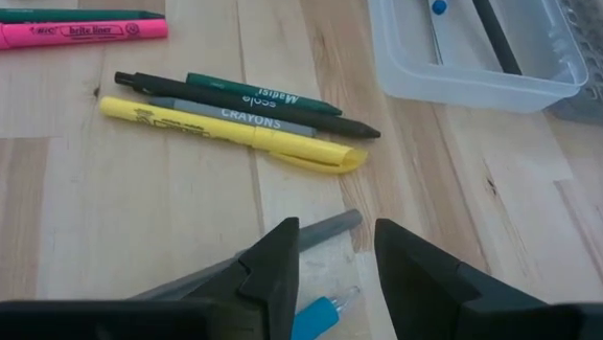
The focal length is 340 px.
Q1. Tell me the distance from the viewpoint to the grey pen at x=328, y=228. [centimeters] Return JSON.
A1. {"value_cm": 17.1}

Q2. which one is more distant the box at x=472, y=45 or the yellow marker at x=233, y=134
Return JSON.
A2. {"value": "box"}

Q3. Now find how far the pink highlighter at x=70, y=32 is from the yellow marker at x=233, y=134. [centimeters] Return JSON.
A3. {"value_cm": 9.8}

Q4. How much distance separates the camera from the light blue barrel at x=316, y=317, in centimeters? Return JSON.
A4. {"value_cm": 14.8}

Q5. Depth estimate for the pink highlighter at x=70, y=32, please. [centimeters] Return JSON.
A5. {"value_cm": 17.5}

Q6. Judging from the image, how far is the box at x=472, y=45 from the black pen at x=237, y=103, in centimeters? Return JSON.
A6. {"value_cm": 18.6}

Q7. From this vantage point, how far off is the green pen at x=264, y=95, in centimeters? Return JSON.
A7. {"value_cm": 18.7}

